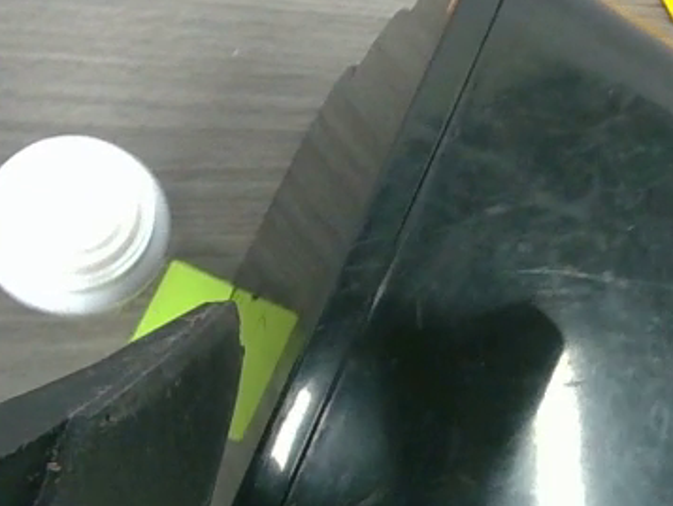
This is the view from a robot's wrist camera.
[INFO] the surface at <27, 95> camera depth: 32.4 cm
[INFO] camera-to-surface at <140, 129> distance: 33.1 cm
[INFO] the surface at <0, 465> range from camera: 8.2 cm
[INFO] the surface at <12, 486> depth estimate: 8.2 cm
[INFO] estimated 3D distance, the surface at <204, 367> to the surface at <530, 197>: 7.5 cm
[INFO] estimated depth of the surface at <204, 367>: 13.6 cm
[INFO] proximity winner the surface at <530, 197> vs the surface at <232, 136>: The surface at <530, 197>
